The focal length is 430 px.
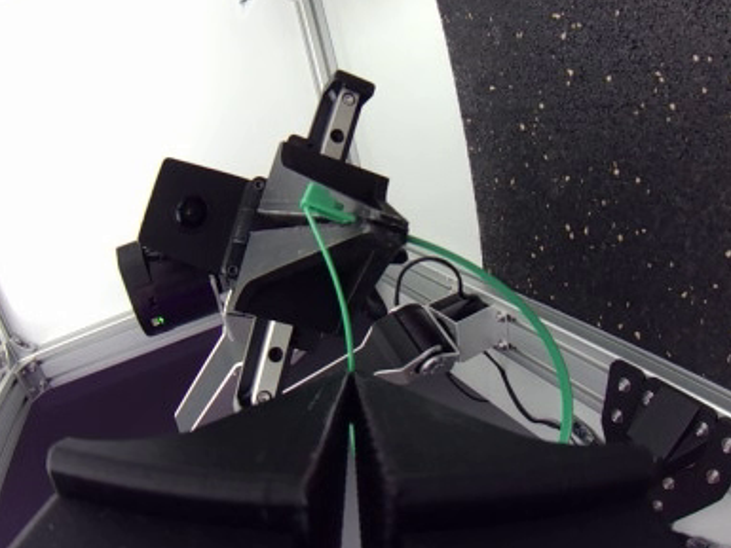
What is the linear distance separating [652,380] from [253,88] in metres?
0.75

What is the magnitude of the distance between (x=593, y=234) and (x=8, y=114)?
88.5 centimetres

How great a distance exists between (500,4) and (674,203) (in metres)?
0.24

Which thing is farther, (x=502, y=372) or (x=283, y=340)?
(x=502, y=372)

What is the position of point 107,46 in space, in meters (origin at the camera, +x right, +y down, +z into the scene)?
(-0.448, -0.397, 0.576)

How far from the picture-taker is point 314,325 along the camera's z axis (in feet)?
0.61

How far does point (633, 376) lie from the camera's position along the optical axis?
31.6 cm

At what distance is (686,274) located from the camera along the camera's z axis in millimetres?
269

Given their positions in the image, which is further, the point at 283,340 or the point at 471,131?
the point at 471,131

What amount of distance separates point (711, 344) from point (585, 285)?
14.4cm

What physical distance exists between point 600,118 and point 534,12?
111mm

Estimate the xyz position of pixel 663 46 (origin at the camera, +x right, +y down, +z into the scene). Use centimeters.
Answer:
(20.8, -15.7, 21.5)

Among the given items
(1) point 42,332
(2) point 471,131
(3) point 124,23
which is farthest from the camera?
(1) point 42,332

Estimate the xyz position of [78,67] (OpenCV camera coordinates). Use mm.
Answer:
(-497, -359, 565)

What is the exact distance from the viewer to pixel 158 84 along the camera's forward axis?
0.64 m

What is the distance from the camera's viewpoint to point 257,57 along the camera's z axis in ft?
2.30

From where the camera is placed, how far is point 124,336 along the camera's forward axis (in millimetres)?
703

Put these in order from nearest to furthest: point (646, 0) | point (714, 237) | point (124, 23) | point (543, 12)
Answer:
point (646, 0)
point (714, 237)
point (543, 12)
point (124, 23)

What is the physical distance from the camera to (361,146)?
29.94 inches

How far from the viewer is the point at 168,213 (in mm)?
198

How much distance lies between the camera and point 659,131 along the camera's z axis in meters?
0.25

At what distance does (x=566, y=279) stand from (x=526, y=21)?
252mm

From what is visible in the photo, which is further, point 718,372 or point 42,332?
point 42,332
